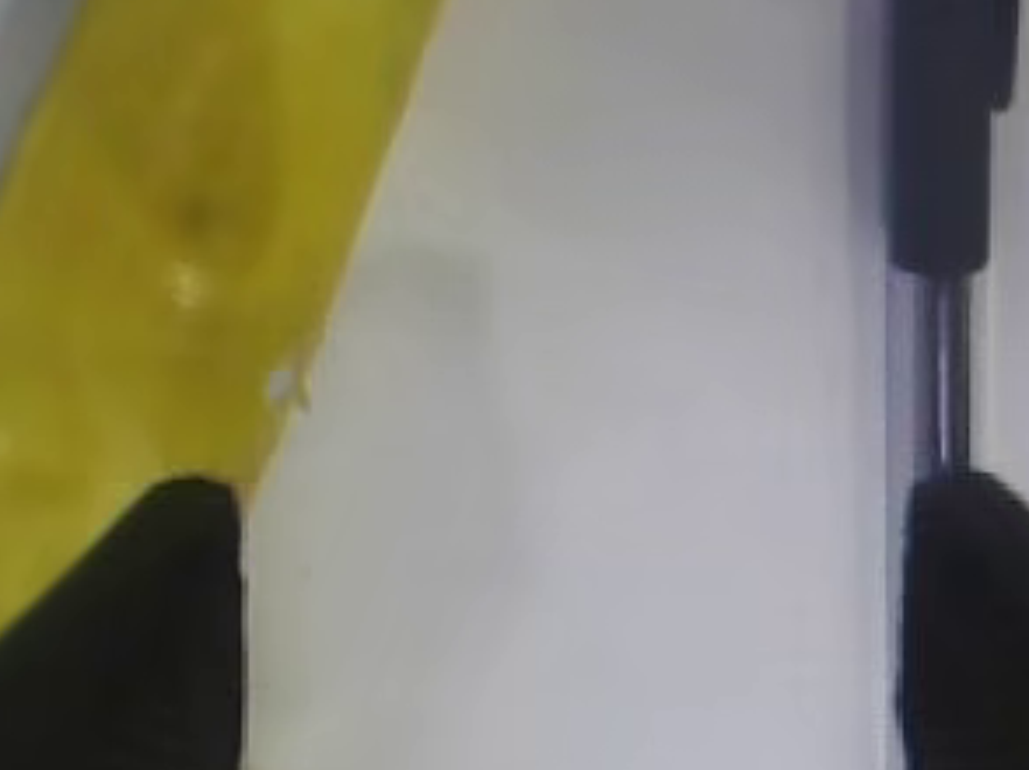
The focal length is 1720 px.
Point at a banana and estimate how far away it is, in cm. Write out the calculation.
Pixel: (204, 169)
Edge pixels: (18, 135), (344, 261)
Apparent size = sqrt((344 - 18)**2 + (261 - 135)**2) = 350 px
Physical size ~ 3.2 cm
Distance from the camera = focal length * physical size / apparent size = 1720 * 3.2 / 350 = 15.7 cm
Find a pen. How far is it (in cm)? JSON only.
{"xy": [943, 64], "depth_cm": 17.4}
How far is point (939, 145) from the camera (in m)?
0.18
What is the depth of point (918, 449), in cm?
18.9
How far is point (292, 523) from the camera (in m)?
0.20
